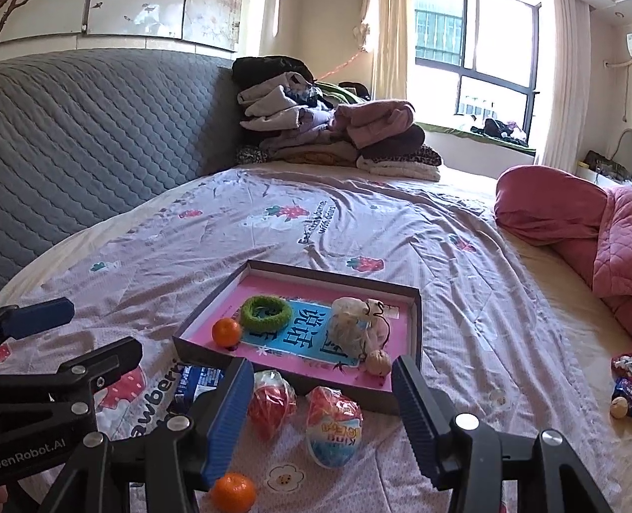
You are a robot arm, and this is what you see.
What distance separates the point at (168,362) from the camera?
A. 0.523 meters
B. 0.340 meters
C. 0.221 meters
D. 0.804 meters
B. 0.340 meters

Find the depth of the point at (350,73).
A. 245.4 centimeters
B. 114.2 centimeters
A. 245.4 centimeters

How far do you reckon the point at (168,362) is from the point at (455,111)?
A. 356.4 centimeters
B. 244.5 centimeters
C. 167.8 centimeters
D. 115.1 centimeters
A. 356.4 centimeters

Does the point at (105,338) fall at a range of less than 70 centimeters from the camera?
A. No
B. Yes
B. Yes

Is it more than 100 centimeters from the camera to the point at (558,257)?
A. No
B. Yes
A. No

